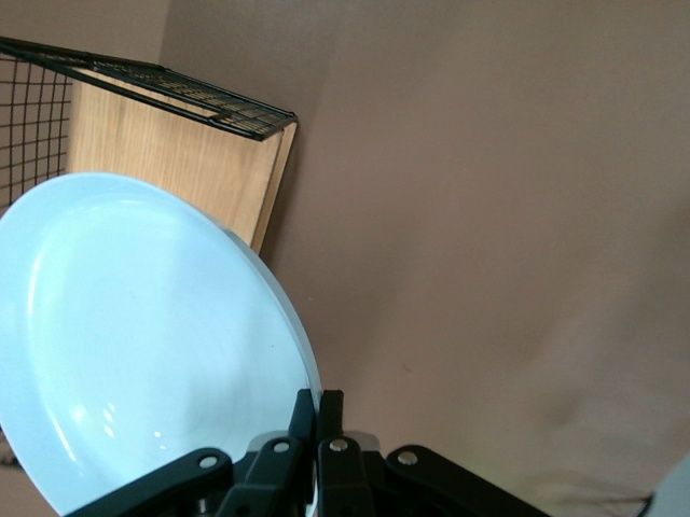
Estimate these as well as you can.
Find which of point (236, 211) and point (419, 150) lies farther from the camera.
Answer: point (419, 150)
How far into the scene is point (173, 490), counting from the camera?
Answer: 97 mm
Find the depth of point (304, 166).
Answer: 484 mm
From the camera's point of view, is point (208, 263) more than 100 mm away?
Answer: yes
What distance is point (197, 58) from the camera at?
Answer: 435 mm
